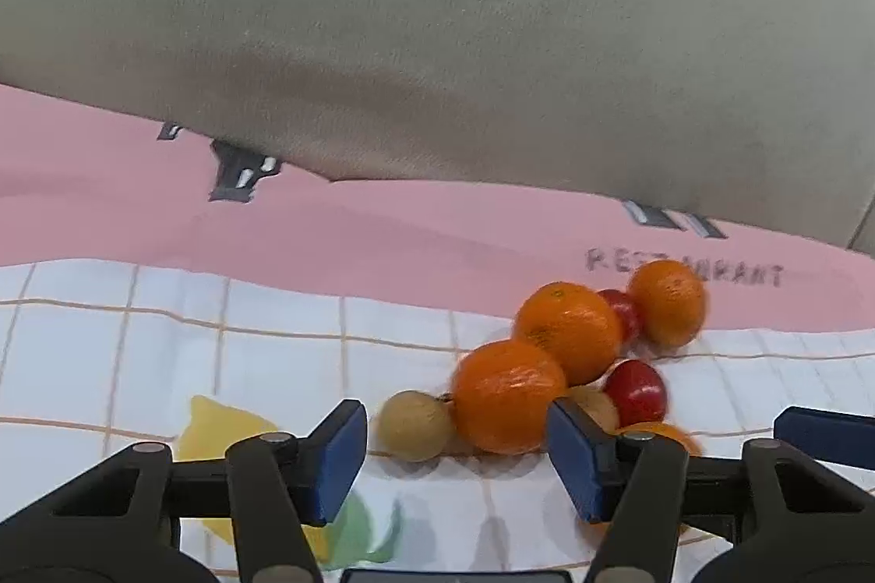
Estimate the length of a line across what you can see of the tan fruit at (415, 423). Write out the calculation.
True size ≈ 2.5 cm
Endpoints: (415, 391), (415, 462)
Size in the image = 462 − 391 = 71 px
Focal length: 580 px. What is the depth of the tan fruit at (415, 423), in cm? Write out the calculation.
Depth = focal length × true size ÷ size in the image = 580 × 2.5 ÷ 71 = 20.4 cm
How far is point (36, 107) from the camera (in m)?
0.26
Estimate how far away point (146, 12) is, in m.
0.27
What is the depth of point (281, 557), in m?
0.07
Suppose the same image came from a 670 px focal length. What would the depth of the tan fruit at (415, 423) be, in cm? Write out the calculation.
Depth = focal length × true size ÷ size in the image = 670 × 2.5 ÷ 71 = 23.6 cm
